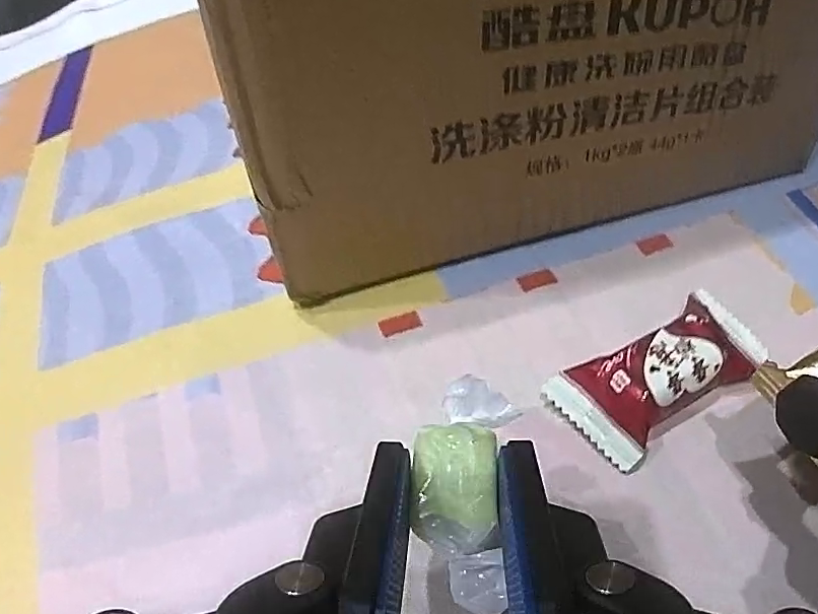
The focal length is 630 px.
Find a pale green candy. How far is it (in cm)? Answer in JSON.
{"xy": [457, 475], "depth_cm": 11.5}
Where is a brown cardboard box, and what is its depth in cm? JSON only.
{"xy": [501, 12], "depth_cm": 14.8}
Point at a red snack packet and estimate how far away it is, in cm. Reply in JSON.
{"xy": [614, 398], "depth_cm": 16.9}
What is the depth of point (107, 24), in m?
0.415
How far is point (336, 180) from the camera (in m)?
0.173
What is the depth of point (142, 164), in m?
0.274
